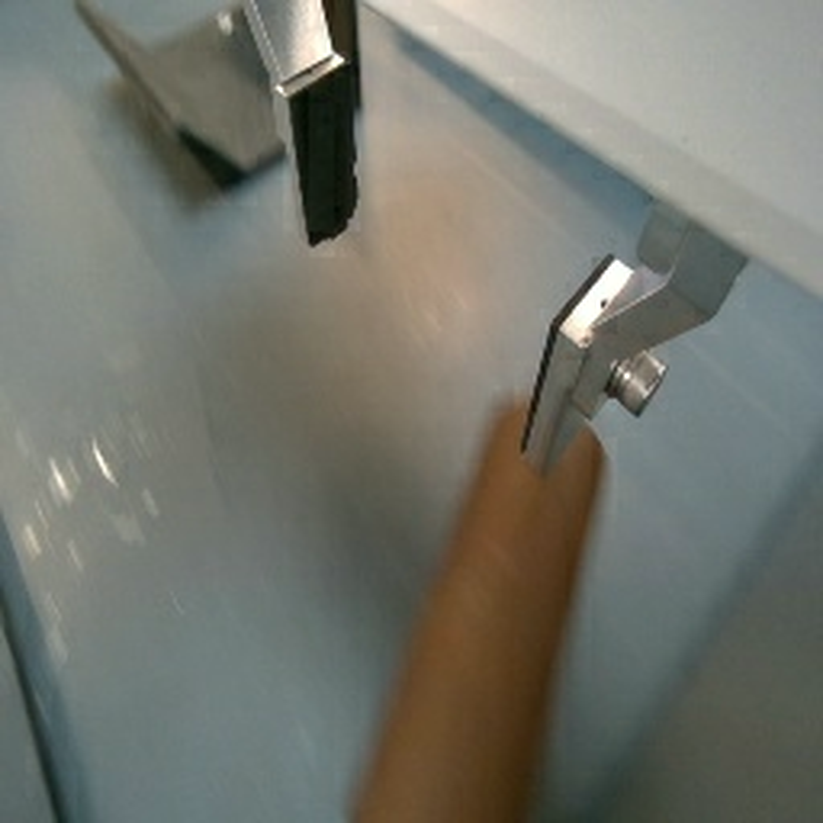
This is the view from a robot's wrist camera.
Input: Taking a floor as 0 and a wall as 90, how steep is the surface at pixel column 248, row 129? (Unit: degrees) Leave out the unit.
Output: 1
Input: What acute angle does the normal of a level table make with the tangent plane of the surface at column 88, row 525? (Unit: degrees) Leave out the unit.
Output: 90
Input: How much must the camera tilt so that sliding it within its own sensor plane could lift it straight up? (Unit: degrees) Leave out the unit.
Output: 56
